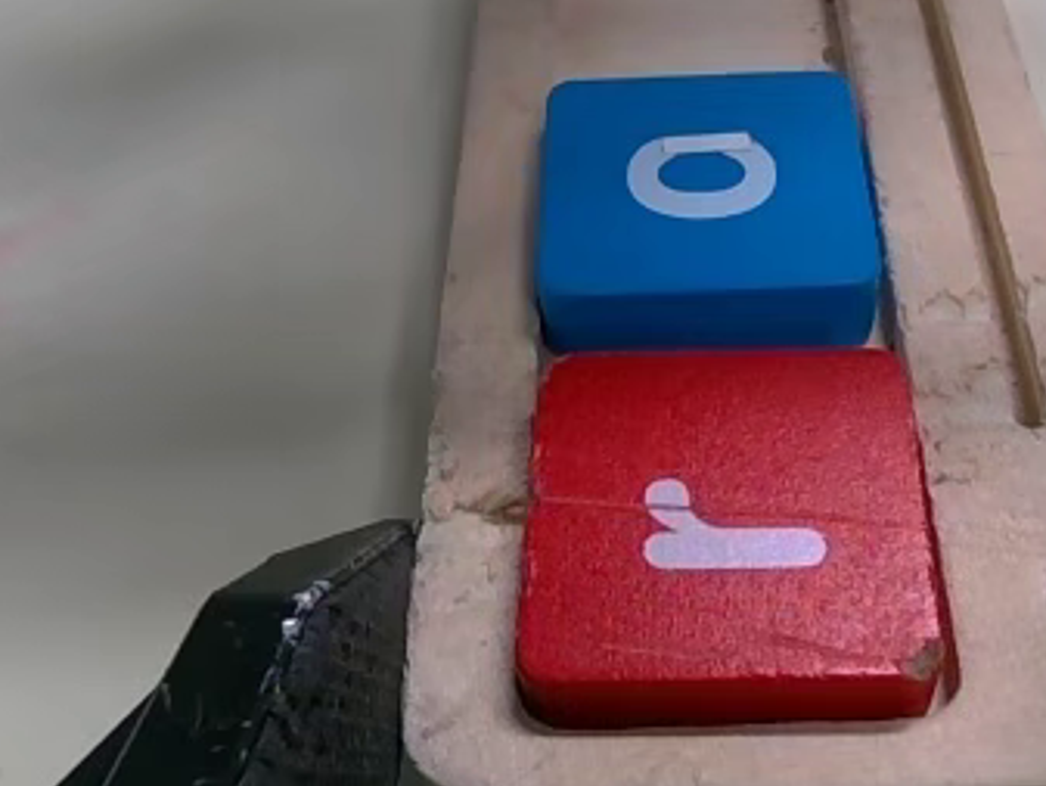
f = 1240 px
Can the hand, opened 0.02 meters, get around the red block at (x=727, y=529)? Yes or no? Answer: no
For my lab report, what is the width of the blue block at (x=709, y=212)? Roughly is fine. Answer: about 0.03 meters
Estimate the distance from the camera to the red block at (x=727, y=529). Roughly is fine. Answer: about 0.09 meters
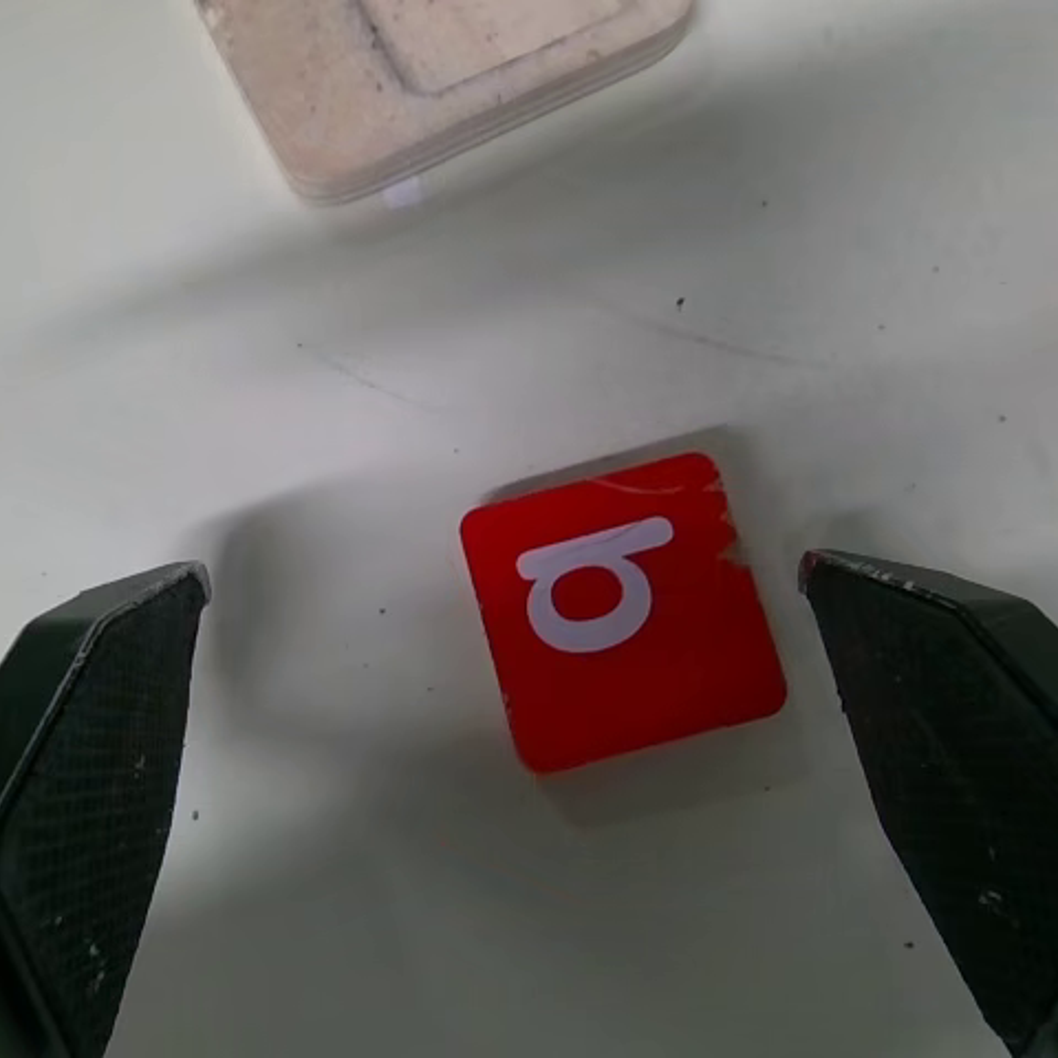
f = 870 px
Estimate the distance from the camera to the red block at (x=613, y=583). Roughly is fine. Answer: about 0.10 meters
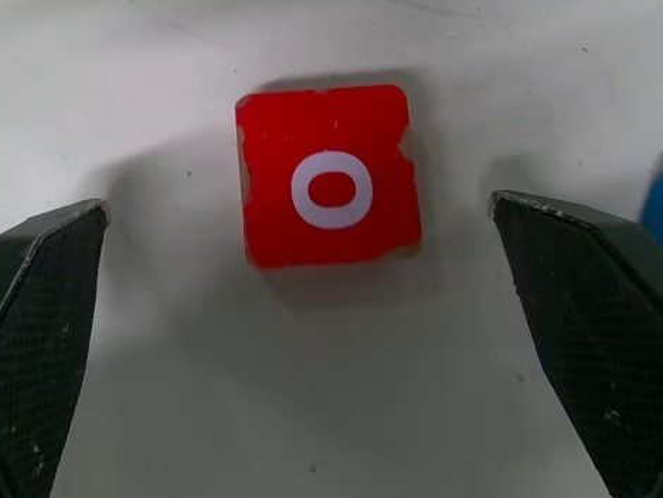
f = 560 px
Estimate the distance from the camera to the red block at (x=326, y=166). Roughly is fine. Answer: about 0.10 meters
